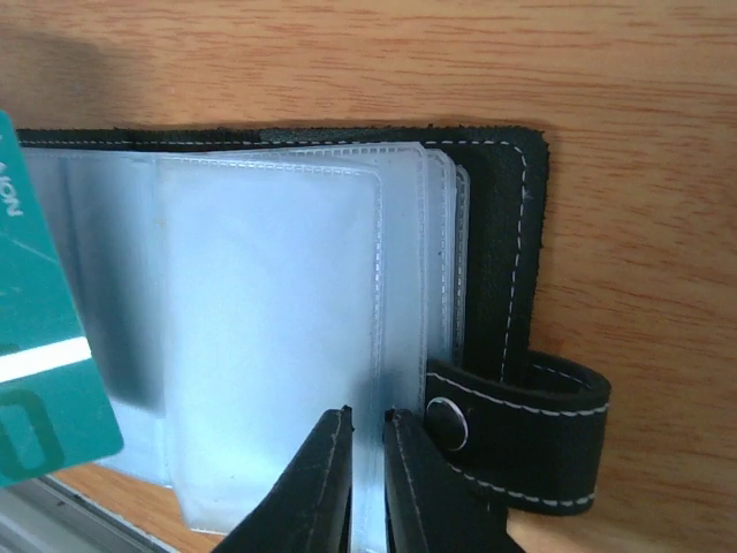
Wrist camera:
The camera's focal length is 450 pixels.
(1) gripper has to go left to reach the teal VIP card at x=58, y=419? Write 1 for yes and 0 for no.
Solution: 1
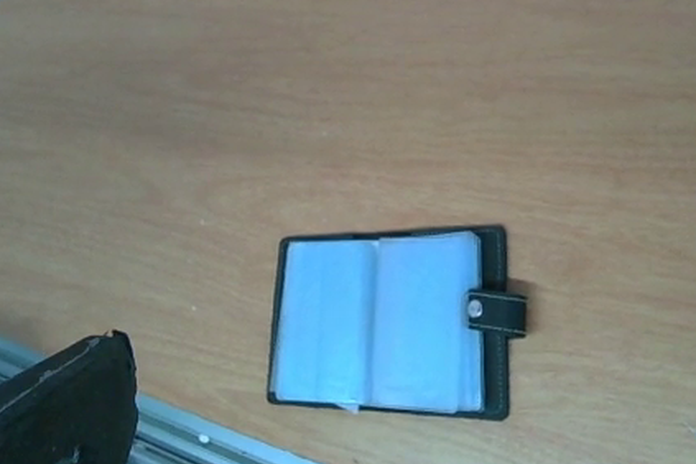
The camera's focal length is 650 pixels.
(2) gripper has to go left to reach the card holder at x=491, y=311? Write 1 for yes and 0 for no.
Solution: 0
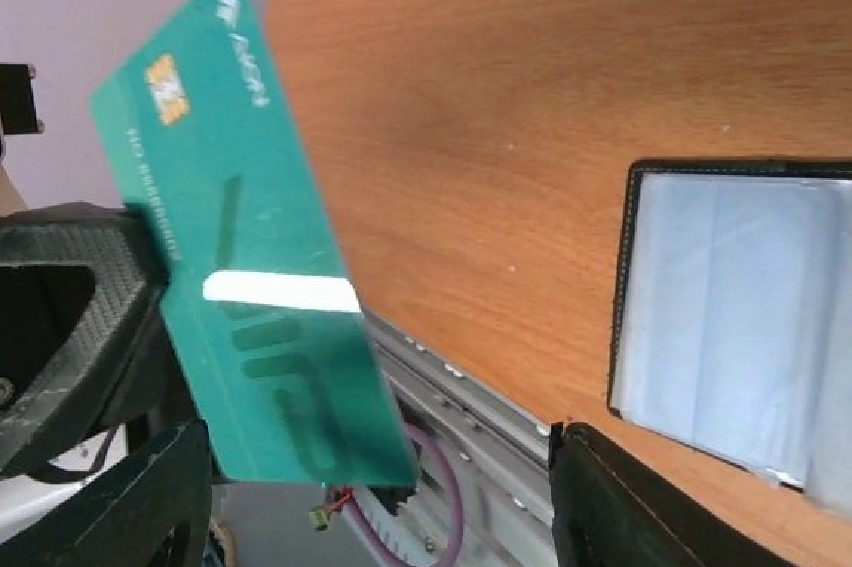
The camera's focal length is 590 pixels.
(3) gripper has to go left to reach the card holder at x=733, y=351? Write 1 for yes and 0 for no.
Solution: 0
